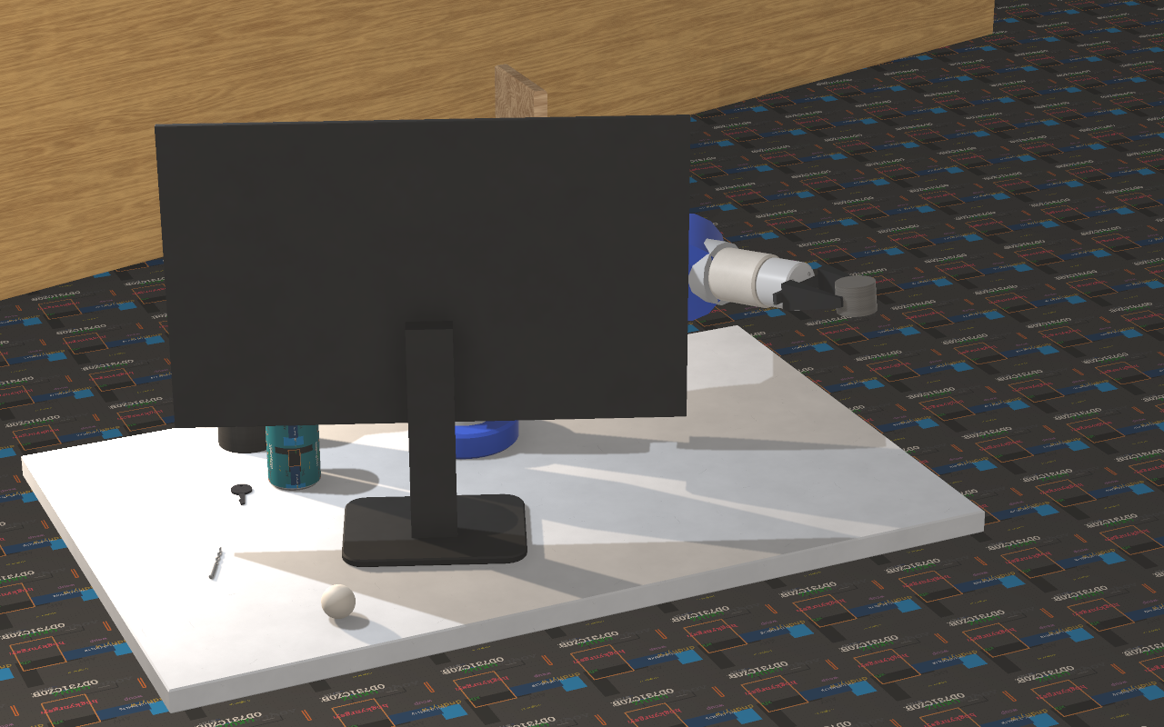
i need the depth for the key at (241, 492)
Measure in centimetres. 340 cm
i need the depth for the cylinder at (857, 295)
Measure in centimetres. 341 cm
i need the depth for the ball at (338, 602)
Measure in centimetres. 308 cm
i need the depth for the spot at pixel (71, 217)
Measure in centimetres. 654 cm
i need the depth for the monitor at (426, 292)
Measure in centimetres. 317 cm
i need the depth for the spot at pixel (347, 521)
Measure in centimetres. 331 cm
